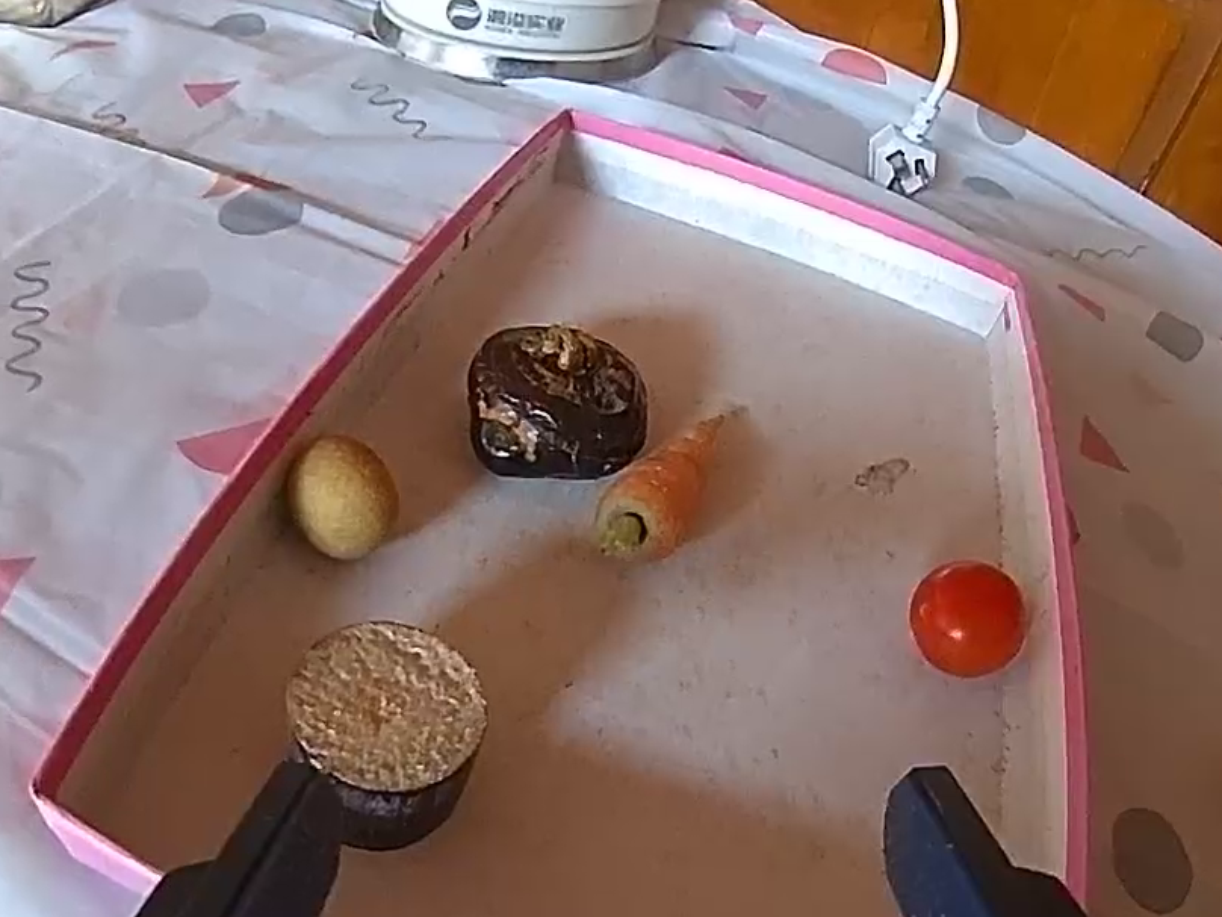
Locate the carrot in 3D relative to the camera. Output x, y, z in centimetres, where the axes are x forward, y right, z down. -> (20.7, 0.8, -0.4)
